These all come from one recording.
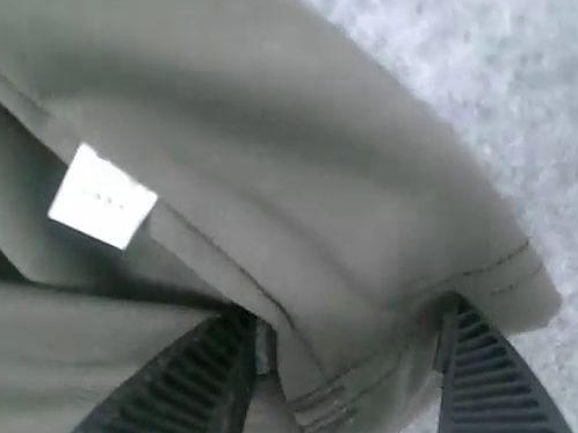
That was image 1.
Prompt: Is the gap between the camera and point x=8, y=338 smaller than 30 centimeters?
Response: yes

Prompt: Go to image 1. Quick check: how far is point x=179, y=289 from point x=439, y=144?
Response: around 6.6 centimeters

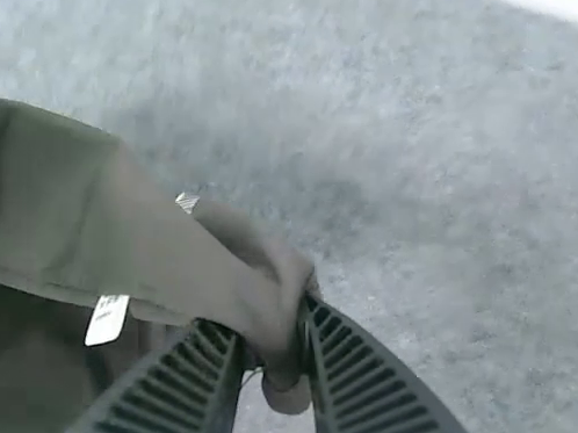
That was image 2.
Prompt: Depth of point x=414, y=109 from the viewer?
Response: around 35.6 centimeters

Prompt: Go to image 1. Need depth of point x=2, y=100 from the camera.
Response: around 10.1 centimeters

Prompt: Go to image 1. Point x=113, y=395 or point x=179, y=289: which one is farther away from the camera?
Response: point x=179, y=289

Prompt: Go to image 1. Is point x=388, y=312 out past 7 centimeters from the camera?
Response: yes

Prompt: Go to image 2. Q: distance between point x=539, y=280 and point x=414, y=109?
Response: around 13.9 centimeters

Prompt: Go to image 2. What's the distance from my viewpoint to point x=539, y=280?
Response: around 32.9 centimeters

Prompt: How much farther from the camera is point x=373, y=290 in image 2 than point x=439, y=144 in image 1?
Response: 21.5 centimeters

